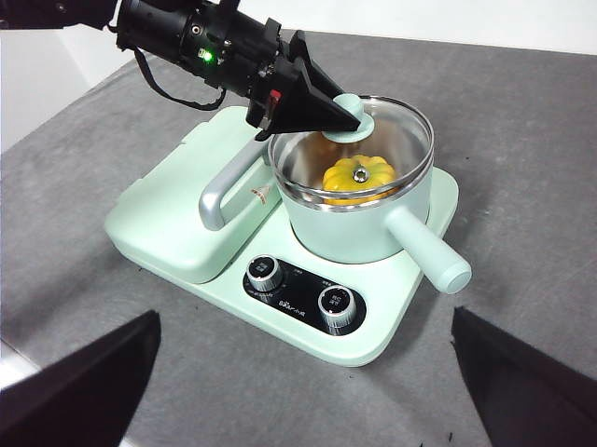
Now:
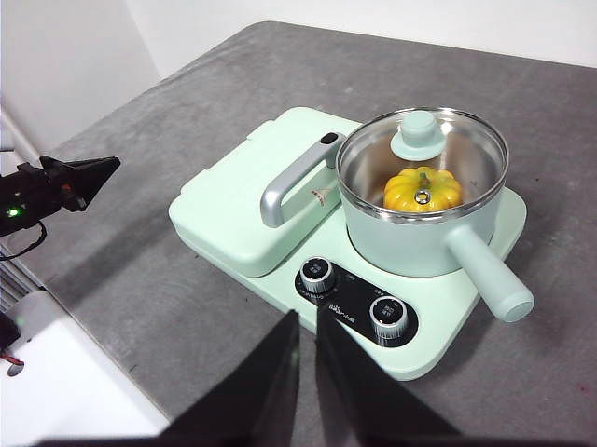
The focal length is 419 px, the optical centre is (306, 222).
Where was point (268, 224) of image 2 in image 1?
[209, 228]
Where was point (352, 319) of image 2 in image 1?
[302, 313]
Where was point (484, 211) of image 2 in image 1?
[417, 191]
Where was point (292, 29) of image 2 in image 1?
hidden
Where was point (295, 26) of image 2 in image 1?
hidden
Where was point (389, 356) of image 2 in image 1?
[341, 344]
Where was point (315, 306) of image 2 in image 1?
[266, 305]
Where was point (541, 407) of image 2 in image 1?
hidden
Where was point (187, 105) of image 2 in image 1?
[118, 114]
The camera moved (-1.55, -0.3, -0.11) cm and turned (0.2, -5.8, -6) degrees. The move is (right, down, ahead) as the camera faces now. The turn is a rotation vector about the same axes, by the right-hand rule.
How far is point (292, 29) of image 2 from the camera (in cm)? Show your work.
Same point in image 1: hidden, so can't triangulate
Depth ≈ 100.3 cm
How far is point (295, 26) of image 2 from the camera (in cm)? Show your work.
Same point in image 1: hidden, so can't triangulate
Depth ≈ 100.8 cm
